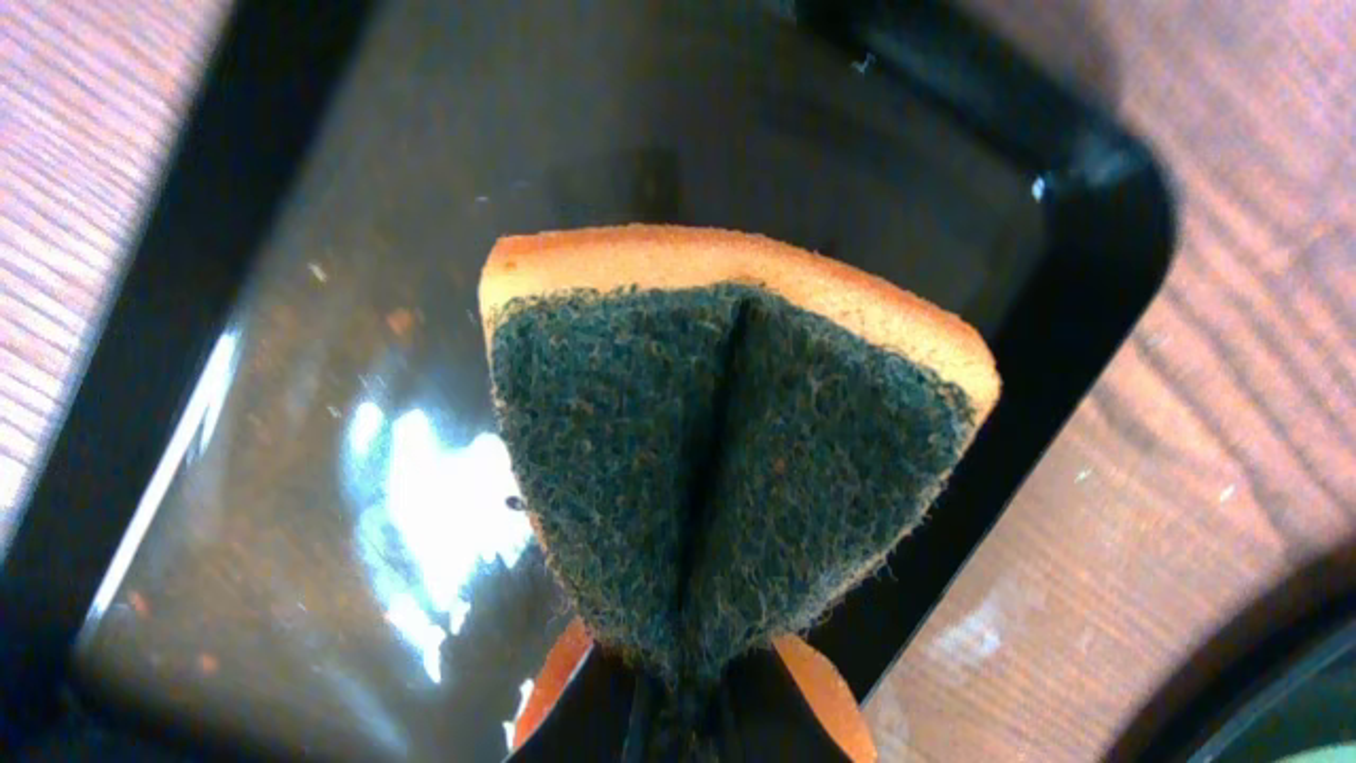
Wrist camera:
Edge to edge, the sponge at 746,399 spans 5 cm.
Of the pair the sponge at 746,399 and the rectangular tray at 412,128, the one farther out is the rectangular tray.
